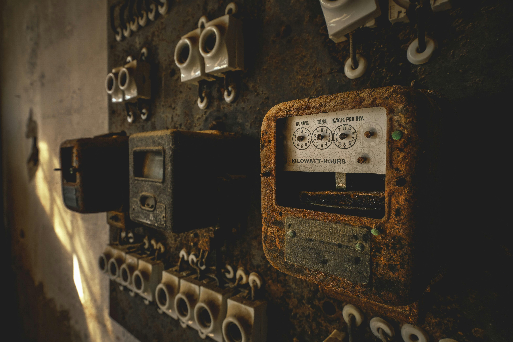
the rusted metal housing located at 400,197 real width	5.9 inches
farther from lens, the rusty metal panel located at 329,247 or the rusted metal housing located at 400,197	the rusty metal panel
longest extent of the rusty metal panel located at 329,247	3.3 inches
